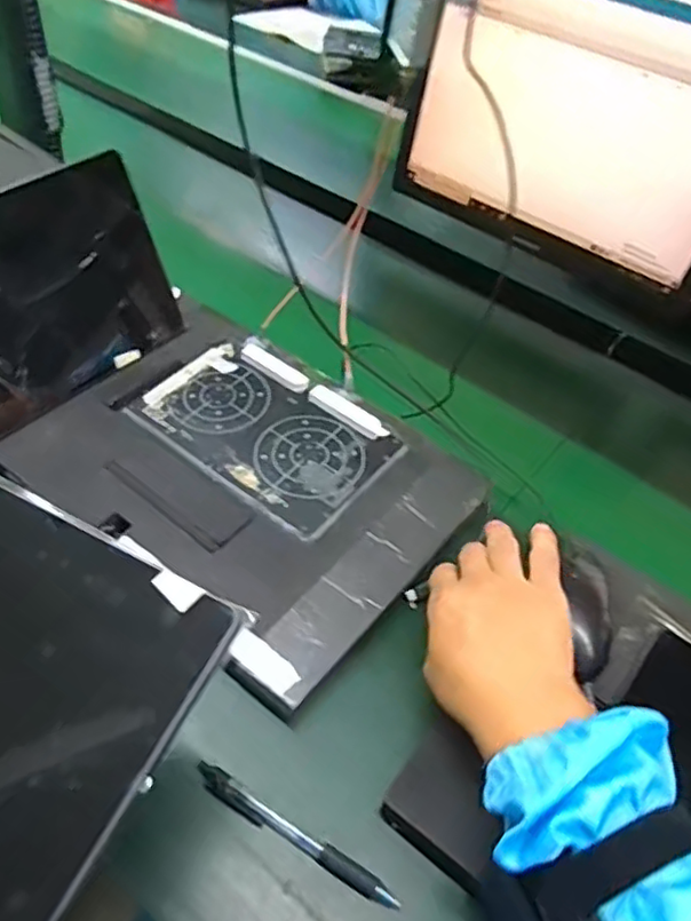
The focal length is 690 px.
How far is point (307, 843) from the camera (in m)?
0.415
